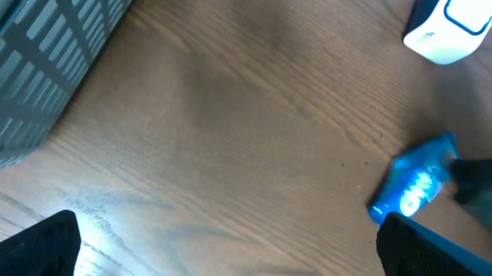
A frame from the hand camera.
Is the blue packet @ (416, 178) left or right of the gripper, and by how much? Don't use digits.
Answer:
right by twenty-six centimetres
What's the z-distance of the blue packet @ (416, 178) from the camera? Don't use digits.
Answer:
forty-three centimetres
